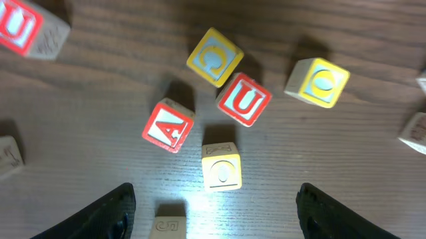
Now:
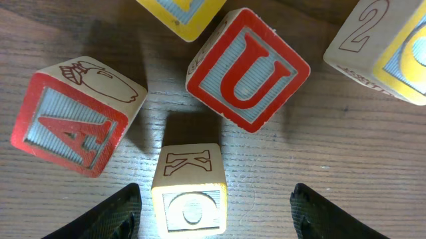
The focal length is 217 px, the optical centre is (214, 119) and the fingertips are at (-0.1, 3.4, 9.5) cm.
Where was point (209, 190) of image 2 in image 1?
[231, 159]
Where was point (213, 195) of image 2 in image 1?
[233, 162]
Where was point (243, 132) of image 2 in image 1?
[247, 134]
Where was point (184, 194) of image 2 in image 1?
[218, 162]
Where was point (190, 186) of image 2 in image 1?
[221, 157]
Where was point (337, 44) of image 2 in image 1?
[289, 83]
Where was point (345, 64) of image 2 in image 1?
[291, 92]
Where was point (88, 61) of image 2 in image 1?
[169, 99]
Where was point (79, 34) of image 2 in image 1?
[164, 88]
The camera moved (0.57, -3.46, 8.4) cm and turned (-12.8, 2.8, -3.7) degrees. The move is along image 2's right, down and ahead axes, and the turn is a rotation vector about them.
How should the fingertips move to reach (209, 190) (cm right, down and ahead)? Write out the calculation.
In image 1: (231, 159)
Lens distortion: small
Corrected for the turn = (231, 159) rotated by (12.8, -2.8, 3.7) degrees = (219, 111)
Shift in y = 111 − 190 = -79 px
Pixels from centre = 111 − 119 = -8 px
Depth = (focal length × move down − pixels from centre × move ahead) / shift = (217 × (-3.46) − (-8) × 8.4) / (-79) = (-750.82 − (-67.2)) / (-79) = -683.62 / (-79) = 8.7 cm
Right of the camera = (x − centre x) × depth / focal length = (209 − 214) × 8.7 / 217 = -0.2 cm
Down from the camera = (y − centre y) × depth / focal length = (190 − 119) × 8.7 / 217 = 2.8 cm
From the fingertips = (right, down, depth) − fingertips = (-0.2, 2.8, 8.7) − (-0.1, 3.4, 9.5) = (-0.1, -0.6, -0.8) cm
Between the fingers? yes
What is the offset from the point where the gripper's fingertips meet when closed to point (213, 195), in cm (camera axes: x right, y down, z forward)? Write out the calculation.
In image 1: (233, 162)
Lens distortion: small
Corrected for the turn = (233, 162) rotated by (12.8, -2.8, 3.7) degrees = (221, 114)
Shift in y = 114 − 195 = -81 px
Pixels from centre = 114 − 119 = -5 px
Depth = (focal length × move down − pixels from centre × move ahead) / shift = (217 × (-3.46) − (-5) × 8.4) / (-81) = (-750.82 − (-42)) / (-81) = -708.82 / (-81) = 8.8 cm
Right of the camera = (x − centre x) × depth / focal length = (213 − 214) × 8.8 / 217 = 0.0 cm
Down from the camera = (y − centre y) × depth / focal length = (195 − 119) × 8.8 / 217 = 3.1 cm
From the fingertips = (right, down, depth) − fingertips = (0.0, 3.1, 8.8) − (-0.1, 3.4, 9.5) = (0.1, -0.3, -0.7) cm
Between the fingers? yes
